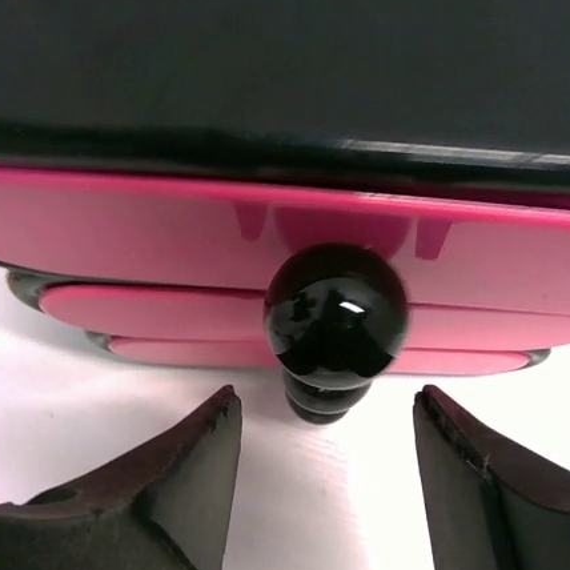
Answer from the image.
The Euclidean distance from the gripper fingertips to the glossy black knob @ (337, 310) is 0.057m.
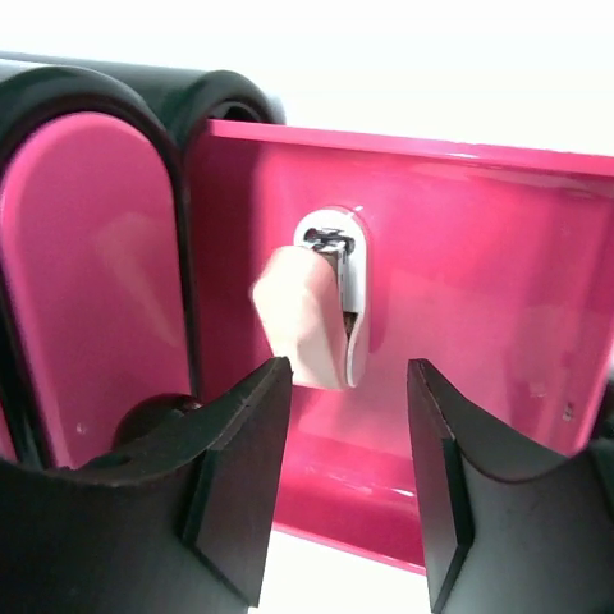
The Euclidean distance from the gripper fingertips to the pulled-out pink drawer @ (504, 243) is 0.073m.
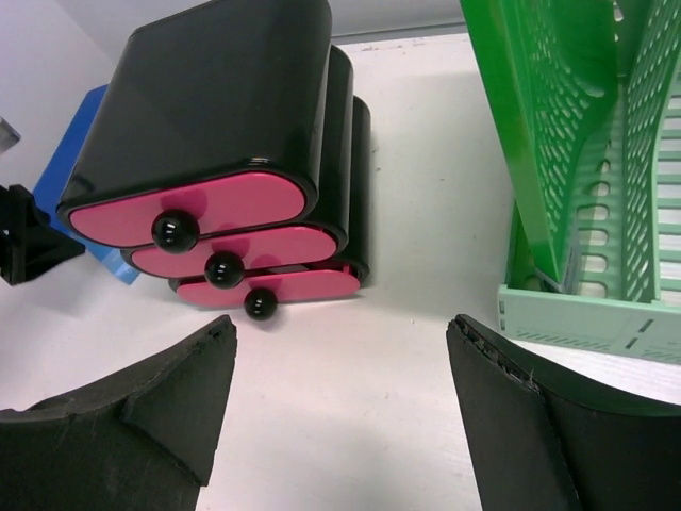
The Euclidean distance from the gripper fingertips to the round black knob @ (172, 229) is 0.170m.
